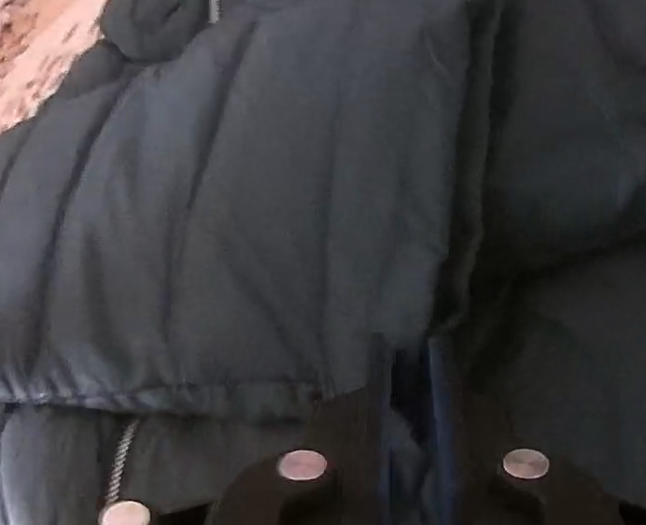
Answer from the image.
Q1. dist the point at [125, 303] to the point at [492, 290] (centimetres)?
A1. I get 12.1 centimetres.

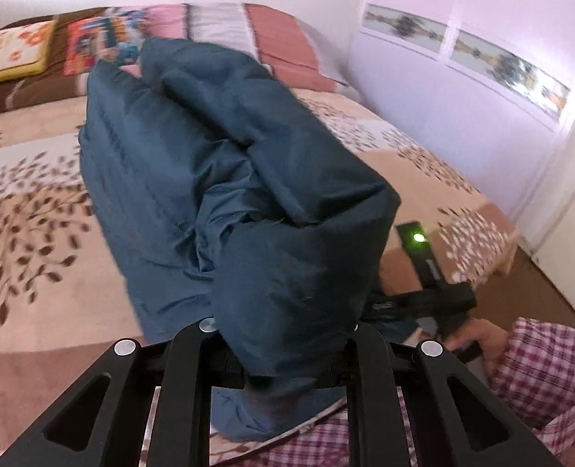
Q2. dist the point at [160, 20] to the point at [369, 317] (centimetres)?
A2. I get 141.5 centimetres.

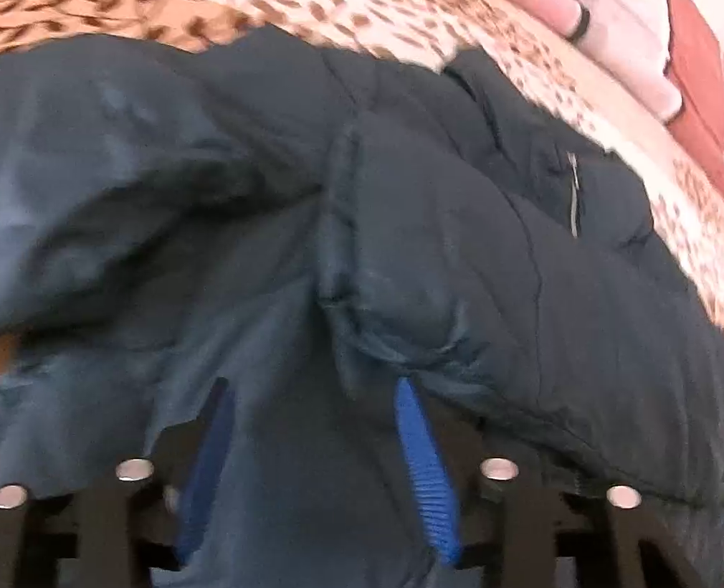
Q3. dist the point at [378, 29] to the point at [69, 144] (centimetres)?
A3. I get 33.6 centimetres.

